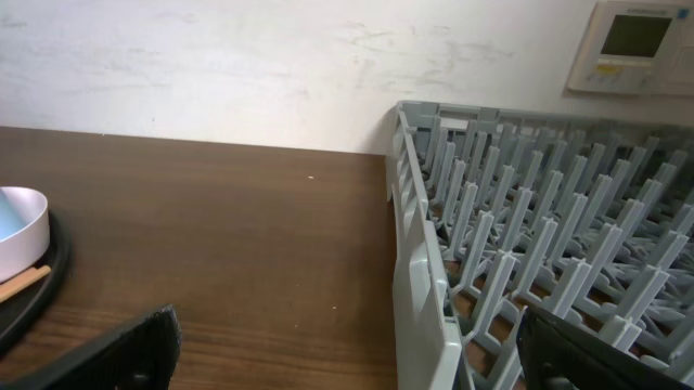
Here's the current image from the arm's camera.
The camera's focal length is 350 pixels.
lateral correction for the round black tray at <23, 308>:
Left
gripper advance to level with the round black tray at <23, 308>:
15 centimeters
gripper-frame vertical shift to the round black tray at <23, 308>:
Down 14 centimeters
